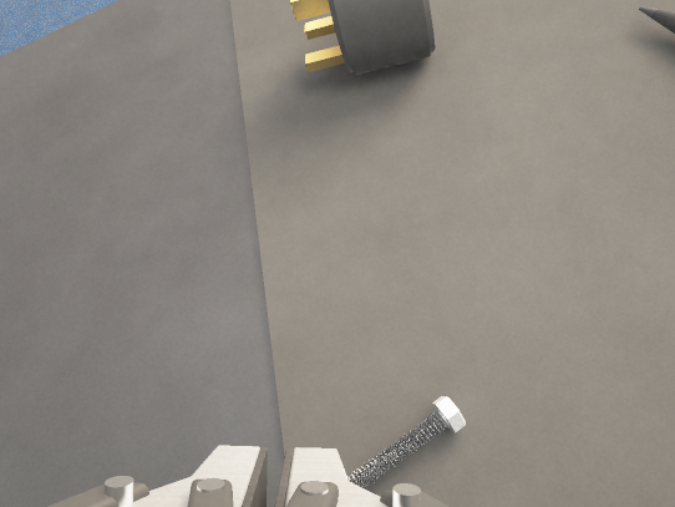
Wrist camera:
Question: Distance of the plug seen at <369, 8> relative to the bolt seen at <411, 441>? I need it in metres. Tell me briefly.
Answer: I'd say 0.142 m.

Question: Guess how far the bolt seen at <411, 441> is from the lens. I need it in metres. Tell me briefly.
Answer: Depth: 0.136 m.

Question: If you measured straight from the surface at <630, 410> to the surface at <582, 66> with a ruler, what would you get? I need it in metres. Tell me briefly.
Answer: My estimate is 0.123 m.

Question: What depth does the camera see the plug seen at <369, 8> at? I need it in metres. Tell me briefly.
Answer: Looks like 0.195 m.

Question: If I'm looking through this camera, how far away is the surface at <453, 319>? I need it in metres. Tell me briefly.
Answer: Close to 0.157 m.

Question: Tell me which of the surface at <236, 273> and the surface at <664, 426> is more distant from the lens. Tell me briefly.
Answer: I think the surface at <236, 273>.

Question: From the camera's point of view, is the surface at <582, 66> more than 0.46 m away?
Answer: no

